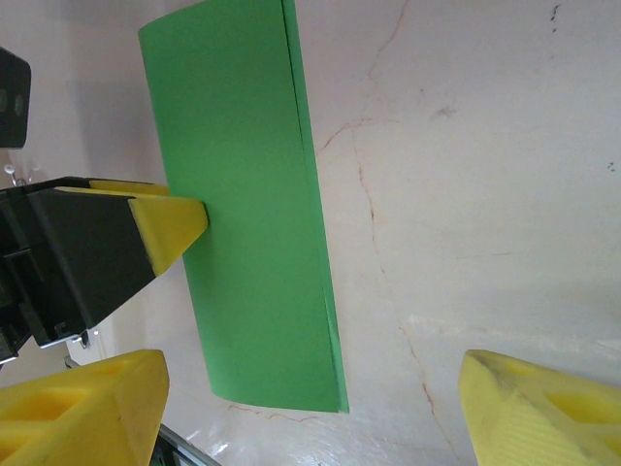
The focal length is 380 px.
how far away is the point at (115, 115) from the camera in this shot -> Around 11.4 inches.
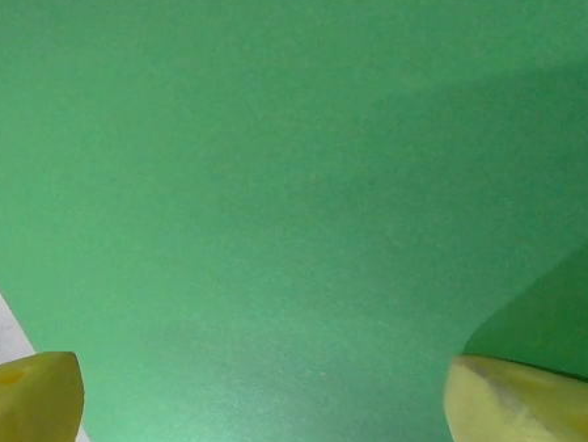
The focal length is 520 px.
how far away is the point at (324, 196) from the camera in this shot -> Around 3.3 inches.
